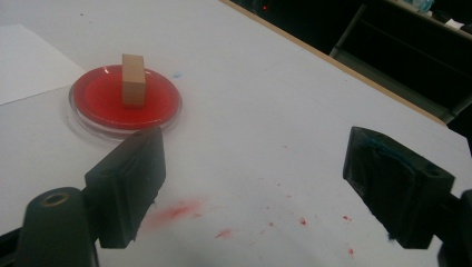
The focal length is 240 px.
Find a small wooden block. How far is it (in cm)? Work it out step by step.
Location: (133, 90)
Edges: (134, 56), (134, 107)
Size in pixels = 107 - 56 = 51 px
True size ~ 3.9 cm
Depth = focal length * true size / size in pixels = 240 * 3.9 / 51 = 18.4 cm
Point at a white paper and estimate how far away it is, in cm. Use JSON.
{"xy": [38, 70], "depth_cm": 19.4}
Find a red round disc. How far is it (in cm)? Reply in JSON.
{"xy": [97, 86], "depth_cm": 18.2}
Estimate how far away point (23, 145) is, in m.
0.147
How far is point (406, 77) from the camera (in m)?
1.458
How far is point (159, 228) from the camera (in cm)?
13.7
